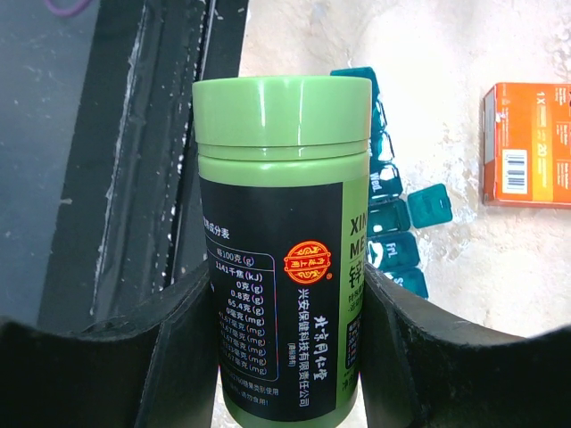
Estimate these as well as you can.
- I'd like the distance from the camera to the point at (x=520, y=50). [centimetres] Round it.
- 31cm.
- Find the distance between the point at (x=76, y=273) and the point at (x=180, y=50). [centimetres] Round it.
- 23cm.
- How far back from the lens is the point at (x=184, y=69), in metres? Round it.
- 0.34m.
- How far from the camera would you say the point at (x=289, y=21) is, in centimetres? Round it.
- 34cm.
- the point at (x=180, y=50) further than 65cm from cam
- No.
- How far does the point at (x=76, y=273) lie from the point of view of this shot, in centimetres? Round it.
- 31cm.
